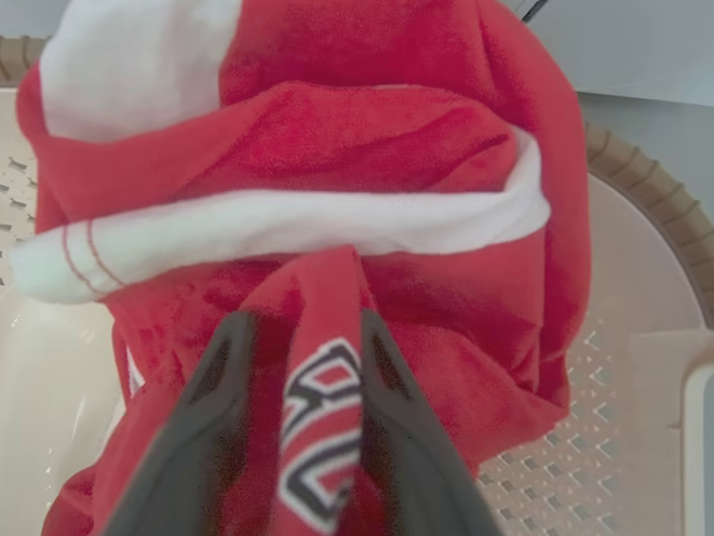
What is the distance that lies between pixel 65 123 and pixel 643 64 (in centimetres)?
30.8

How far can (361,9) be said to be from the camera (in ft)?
0.337

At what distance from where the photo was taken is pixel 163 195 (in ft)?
0.346

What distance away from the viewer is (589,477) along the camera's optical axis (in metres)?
0.183

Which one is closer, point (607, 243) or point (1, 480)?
point (607, 243)

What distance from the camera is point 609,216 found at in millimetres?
156

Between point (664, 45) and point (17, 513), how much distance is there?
39.5 centimetres

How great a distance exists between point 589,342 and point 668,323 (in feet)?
0.082

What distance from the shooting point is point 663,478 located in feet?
0.535

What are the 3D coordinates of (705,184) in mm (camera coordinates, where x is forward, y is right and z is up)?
(359, 224, 54)

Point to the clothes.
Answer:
(366, 134)

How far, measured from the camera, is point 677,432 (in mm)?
159

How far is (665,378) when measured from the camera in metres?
0.162

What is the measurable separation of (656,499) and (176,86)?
0.173m

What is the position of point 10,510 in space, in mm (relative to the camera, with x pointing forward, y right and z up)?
(234, -162, -115)

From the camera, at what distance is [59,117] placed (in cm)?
10.1

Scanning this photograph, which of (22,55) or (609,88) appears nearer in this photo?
(22,55)

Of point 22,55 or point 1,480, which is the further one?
point 1,480
